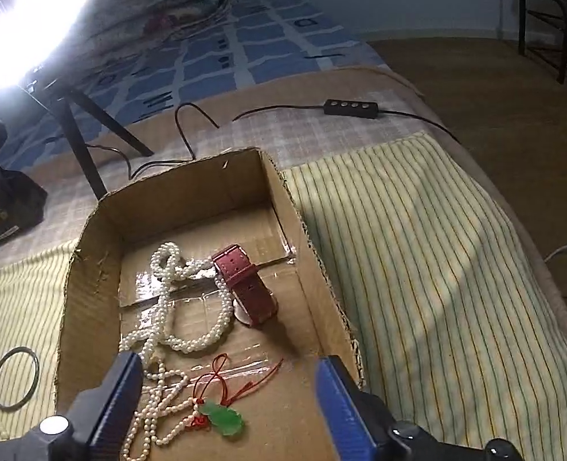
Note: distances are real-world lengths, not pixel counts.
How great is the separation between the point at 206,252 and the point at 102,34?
1.007 meters

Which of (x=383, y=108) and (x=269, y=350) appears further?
(x=383, y=108)

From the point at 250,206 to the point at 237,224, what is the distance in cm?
2.4

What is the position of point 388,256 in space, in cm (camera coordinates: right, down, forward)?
(8.4, 1.9, 27.2)

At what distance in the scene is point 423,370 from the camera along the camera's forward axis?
210 mm

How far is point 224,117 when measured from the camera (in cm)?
48.6

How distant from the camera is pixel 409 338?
0.225 m

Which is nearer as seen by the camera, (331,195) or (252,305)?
(252,305)

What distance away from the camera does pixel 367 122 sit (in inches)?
16.34

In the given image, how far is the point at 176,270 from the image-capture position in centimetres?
28.0

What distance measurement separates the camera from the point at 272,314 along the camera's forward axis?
25.0 cm

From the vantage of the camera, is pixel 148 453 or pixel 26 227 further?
pixel 26 227

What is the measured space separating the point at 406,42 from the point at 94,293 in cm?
176.5

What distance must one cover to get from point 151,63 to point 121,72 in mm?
102

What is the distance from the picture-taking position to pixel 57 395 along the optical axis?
0.551 feet

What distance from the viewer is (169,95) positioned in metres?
0.645

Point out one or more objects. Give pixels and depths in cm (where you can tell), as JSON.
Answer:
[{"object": "dark bangle", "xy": [14, 378]}, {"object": "open cardboard box", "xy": [85, 301], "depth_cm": 24.1}, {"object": "red watch", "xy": [245, 288], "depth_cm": 21.5}, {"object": "long pearl necklace", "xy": [187, 345]}]

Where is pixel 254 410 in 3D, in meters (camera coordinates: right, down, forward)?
(-0.015, 0.114, 0.205)
